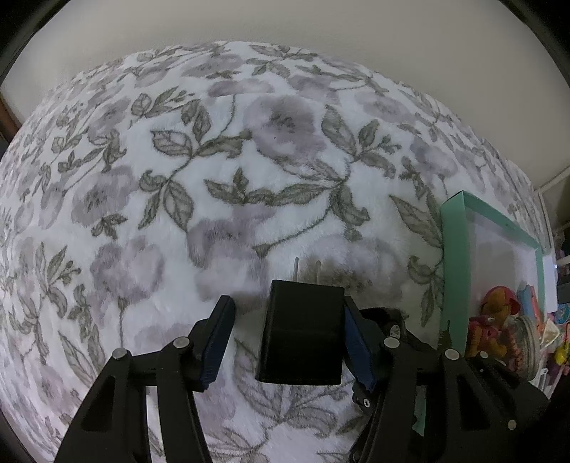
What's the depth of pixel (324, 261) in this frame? roughly 0.133 m
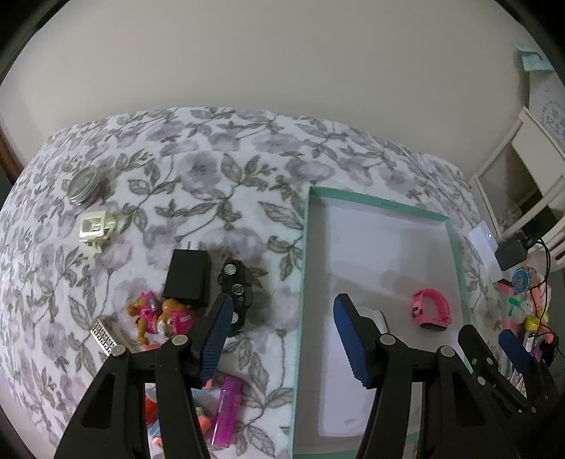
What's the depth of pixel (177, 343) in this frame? roughly 0.070 m
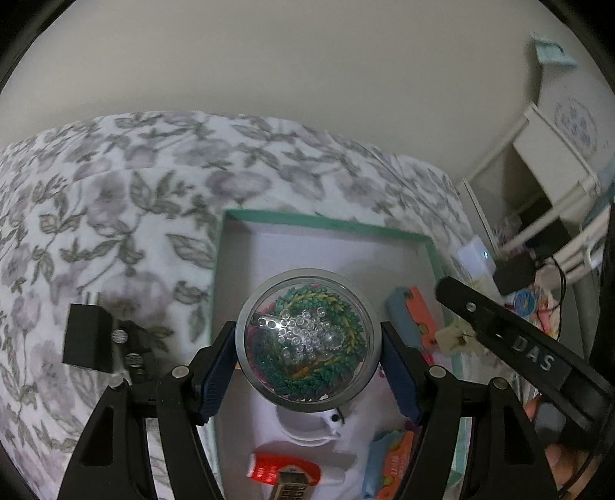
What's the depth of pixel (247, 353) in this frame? roughly 0.094 m
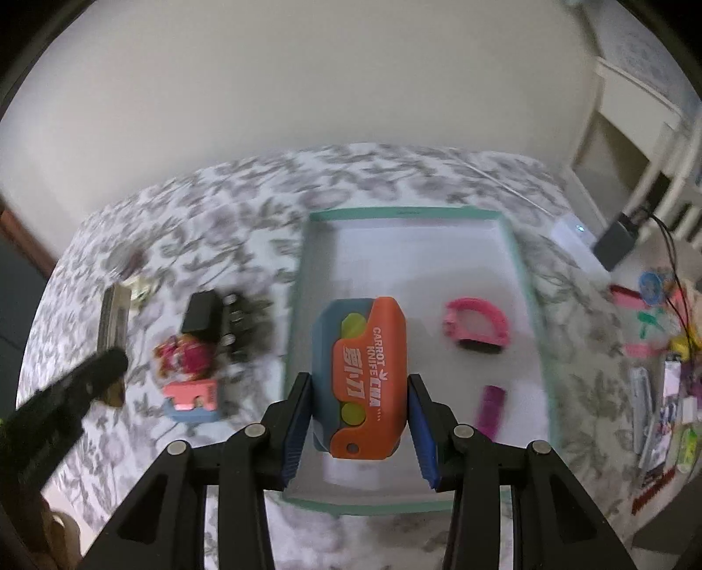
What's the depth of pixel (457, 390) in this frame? roughly 0.215 m
